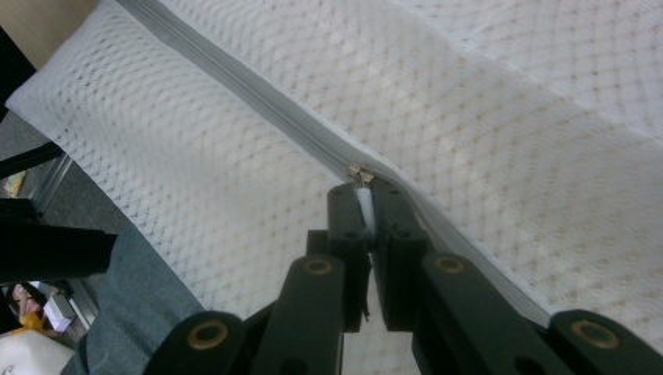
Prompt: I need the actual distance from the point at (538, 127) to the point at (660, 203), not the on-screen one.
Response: Around 3.7 cm.

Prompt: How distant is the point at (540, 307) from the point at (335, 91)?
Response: Around 11.1 cm.

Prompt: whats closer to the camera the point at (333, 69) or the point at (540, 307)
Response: The point at (540, 307).

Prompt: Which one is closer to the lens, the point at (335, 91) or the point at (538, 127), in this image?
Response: The point at (538, 127).

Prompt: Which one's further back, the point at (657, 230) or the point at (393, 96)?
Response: The point at (393, 96).

